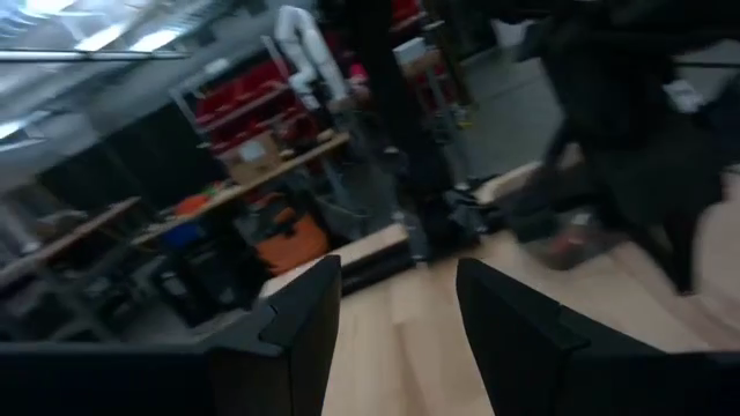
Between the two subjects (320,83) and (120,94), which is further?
(120,94)

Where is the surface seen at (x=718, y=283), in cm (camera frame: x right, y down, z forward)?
(32.7, 6.8, 35.0)

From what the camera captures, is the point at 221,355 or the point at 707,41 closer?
the point at 221,355

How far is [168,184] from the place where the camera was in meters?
4.324

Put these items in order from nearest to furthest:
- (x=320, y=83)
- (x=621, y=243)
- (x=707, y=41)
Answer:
(x=707, y=41) < (x=621, y=243) < (x=320, y=83)

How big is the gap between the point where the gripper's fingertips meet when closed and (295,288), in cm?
3.9

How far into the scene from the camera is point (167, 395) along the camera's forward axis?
0.115 ft

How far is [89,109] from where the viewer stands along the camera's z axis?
4281mm

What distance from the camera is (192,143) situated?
426.9cm

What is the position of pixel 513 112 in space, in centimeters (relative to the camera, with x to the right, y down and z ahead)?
(136.0, -94.9, 358.2)

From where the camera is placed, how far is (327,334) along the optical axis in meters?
0.083

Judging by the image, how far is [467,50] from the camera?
511.7cm

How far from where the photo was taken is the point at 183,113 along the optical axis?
4201 mm

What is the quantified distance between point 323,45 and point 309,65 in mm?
157

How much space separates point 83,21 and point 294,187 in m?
3.172

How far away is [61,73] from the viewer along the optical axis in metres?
4.125

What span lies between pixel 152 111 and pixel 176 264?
2.488 metres

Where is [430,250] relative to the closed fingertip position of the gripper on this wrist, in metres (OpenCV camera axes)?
(0.083, 0.043, 0.488)

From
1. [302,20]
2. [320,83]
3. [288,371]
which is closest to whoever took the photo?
[288,371]

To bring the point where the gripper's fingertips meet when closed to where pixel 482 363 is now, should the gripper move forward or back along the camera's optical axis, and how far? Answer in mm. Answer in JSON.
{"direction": "back", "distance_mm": 20}

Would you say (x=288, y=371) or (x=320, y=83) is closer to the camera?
(x=288, y=371)

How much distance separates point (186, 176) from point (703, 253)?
4.686 meters

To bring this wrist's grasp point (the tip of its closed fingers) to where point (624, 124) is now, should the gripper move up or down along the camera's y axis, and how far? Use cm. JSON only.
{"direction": "up", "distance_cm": 7.4}

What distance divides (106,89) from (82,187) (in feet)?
3.826

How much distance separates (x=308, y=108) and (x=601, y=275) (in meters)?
2.410

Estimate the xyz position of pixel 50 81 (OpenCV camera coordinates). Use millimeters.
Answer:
(-3580, -1446, 4116)

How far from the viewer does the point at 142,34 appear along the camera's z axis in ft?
13.847
